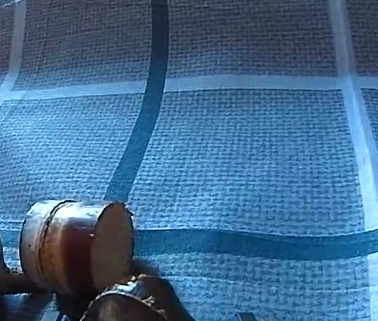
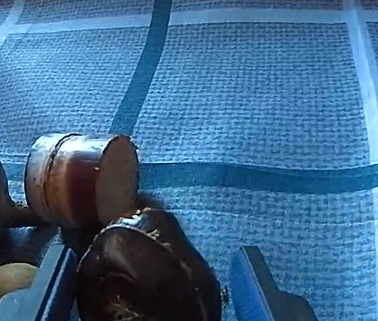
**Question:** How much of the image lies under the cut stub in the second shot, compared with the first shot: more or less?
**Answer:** more

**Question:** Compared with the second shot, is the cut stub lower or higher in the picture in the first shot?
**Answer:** lower

